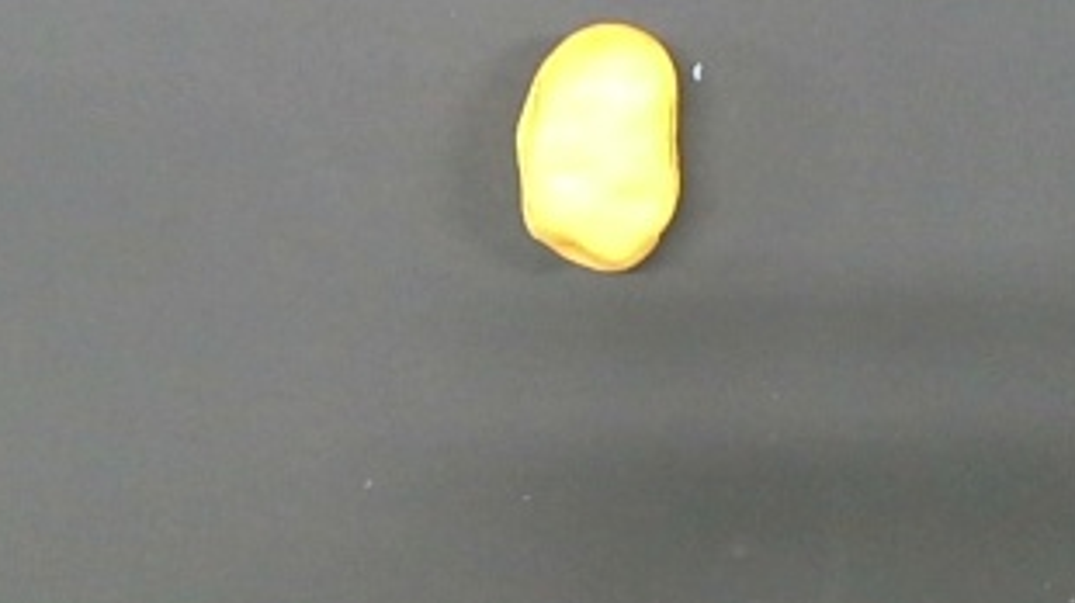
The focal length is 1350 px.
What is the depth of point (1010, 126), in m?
0.544
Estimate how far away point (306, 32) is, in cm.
53.6
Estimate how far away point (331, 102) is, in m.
0.541
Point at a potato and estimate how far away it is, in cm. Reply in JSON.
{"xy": [598, 150], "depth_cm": 49.5}
